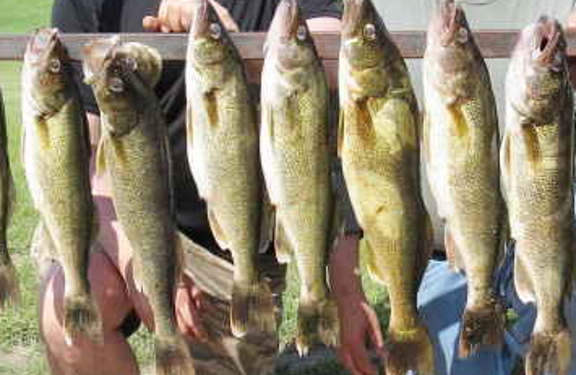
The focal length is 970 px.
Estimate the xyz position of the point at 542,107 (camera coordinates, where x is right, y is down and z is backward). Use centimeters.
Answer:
(72, -23, -273)

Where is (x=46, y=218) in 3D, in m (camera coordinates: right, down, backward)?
(-0.74, 0.09, -3.02)

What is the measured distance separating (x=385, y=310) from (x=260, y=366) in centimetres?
183

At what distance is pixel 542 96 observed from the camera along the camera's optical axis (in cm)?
270

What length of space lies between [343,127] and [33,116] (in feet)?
3.00

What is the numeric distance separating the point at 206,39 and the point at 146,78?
411mm

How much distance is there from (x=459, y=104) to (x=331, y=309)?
2.44 ft

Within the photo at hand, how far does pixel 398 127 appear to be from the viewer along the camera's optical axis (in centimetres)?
279

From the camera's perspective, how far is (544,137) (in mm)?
2771

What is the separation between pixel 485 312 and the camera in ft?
9.68

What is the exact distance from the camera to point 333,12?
3744mm

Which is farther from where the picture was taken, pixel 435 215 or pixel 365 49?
pixel 435 215

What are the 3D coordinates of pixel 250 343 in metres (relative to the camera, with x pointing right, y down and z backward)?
(-0.16, 0.66, -4.15)

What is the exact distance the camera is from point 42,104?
112 inches

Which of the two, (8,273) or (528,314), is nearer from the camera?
(8,273)

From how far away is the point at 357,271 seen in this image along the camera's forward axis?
382 cm

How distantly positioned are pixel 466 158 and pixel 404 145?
7.1 inches

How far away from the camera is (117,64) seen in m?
2.78

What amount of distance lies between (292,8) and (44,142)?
33.4 inches

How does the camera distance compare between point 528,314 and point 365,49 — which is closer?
point 365,49

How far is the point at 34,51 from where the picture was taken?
283 centimetres
